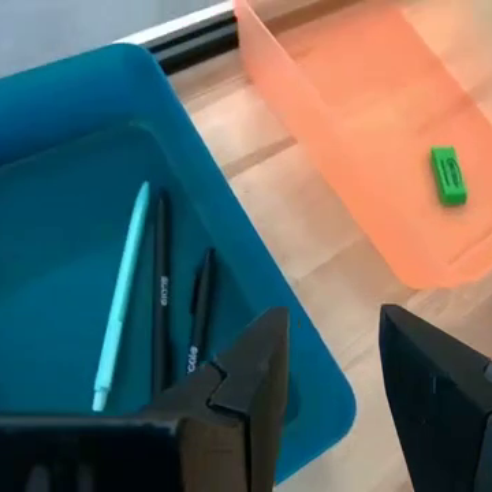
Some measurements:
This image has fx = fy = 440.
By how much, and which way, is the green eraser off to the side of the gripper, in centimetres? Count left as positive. -10.7
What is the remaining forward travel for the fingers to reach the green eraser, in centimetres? 25.6
